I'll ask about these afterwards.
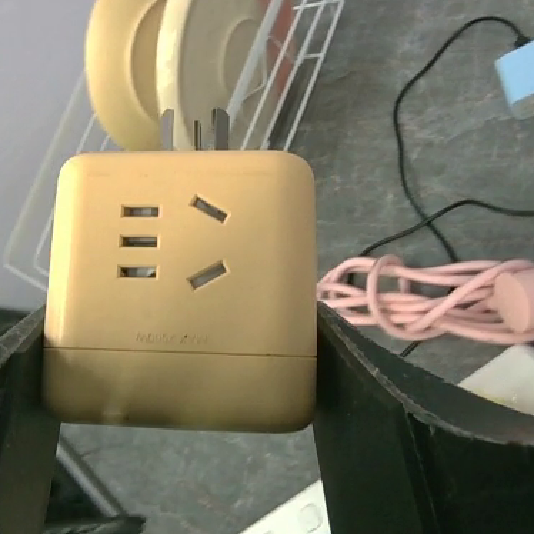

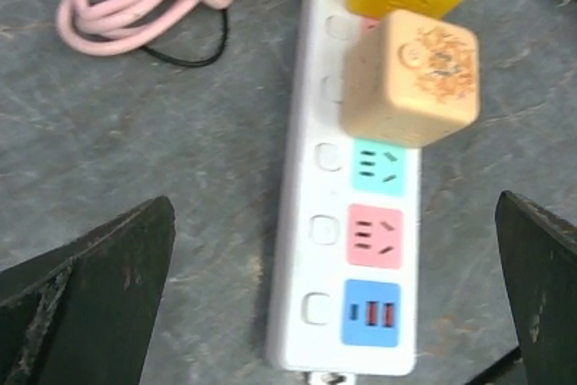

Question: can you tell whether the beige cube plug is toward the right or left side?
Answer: Right.

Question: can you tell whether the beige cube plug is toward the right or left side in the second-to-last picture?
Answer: Left.

